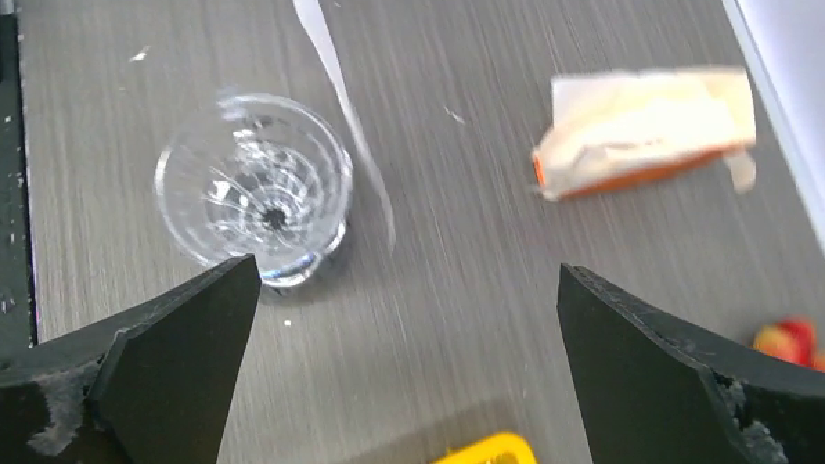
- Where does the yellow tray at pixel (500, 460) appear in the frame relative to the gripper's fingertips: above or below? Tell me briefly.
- In the frame, the yellow tray at pixel (500, 460) is below the gripper's fingertips.
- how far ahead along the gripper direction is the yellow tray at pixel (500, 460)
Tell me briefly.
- Around 1.3in forward.
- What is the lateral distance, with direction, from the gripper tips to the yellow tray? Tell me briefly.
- Something like 2.6in right.
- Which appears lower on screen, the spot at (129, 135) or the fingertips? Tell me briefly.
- In the camera image, the fingertips appear lower than the spot at (129, 135).
